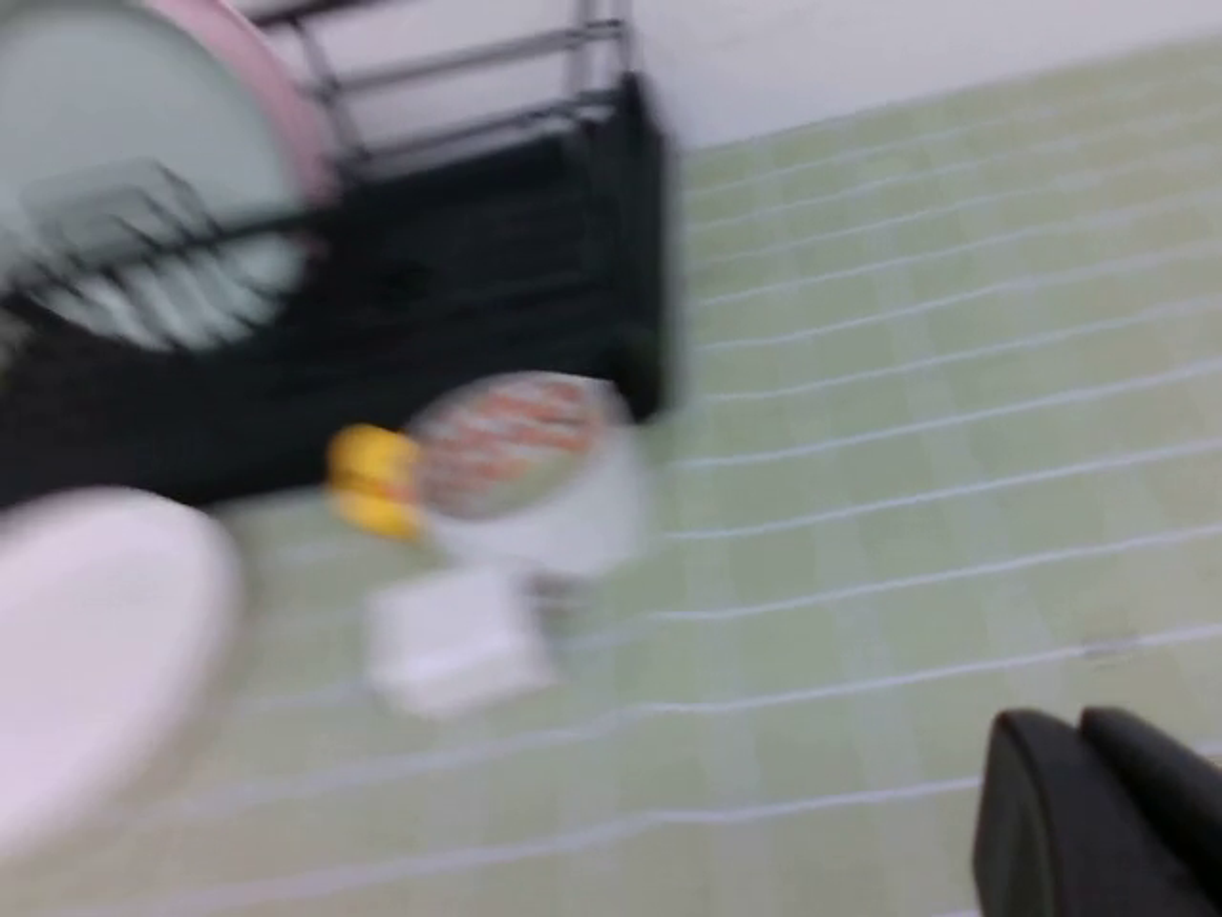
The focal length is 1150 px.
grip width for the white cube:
2 inches
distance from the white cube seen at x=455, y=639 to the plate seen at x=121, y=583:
8 inches
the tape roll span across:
4 inches
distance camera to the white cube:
16 inches
